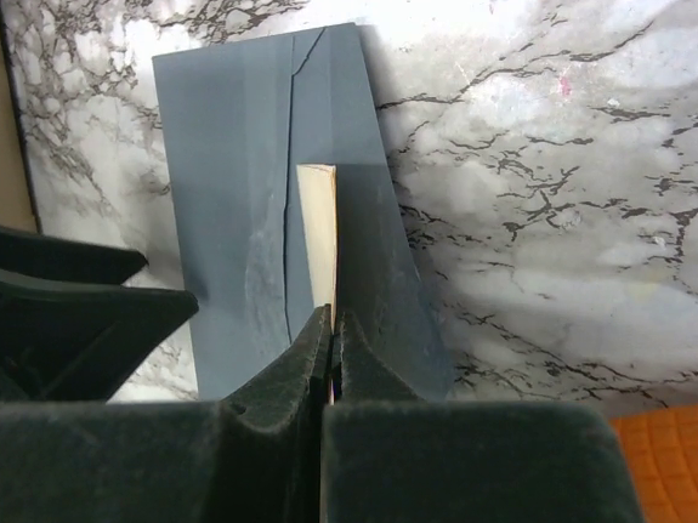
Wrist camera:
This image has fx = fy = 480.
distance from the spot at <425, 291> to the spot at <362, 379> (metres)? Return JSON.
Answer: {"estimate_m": 0.077}
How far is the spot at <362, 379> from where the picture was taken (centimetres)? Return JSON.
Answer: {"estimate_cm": 9.0}
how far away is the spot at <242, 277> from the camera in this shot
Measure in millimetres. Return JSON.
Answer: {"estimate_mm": 228}
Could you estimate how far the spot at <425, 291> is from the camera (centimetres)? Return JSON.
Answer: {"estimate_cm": 16.3}
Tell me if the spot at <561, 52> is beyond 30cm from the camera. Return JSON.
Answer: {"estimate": false}
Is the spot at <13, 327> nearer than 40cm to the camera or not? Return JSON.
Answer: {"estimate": true}
